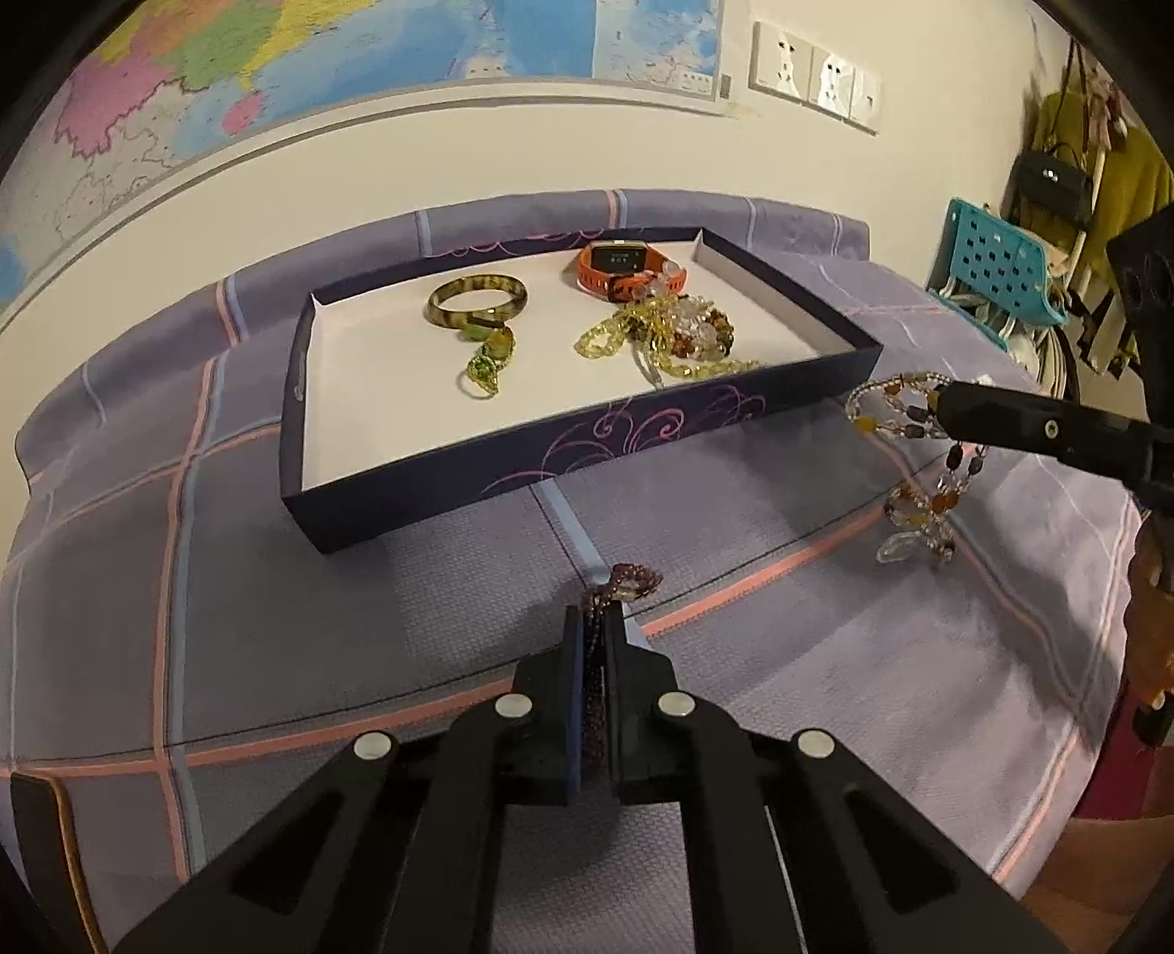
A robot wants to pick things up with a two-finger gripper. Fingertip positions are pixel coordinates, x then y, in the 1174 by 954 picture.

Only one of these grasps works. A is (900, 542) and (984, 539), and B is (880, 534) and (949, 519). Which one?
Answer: B

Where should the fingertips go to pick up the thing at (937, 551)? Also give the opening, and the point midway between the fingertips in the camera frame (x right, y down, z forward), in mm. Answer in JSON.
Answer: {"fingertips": [[860, 492], [969, 546]], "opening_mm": 60, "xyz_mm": [134, 5, 147]}

